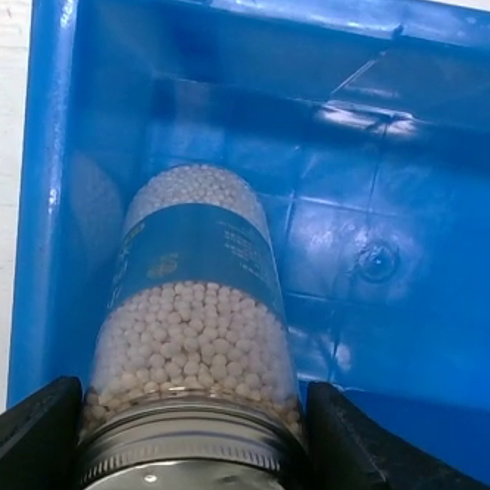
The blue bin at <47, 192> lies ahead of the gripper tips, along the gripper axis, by 4.7 cm.
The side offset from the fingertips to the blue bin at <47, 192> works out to 4.1 cm left.
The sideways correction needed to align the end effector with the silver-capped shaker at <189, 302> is 0.1 cm left.
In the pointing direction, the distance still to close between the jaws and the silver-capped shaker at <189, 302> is 1.4 cm.
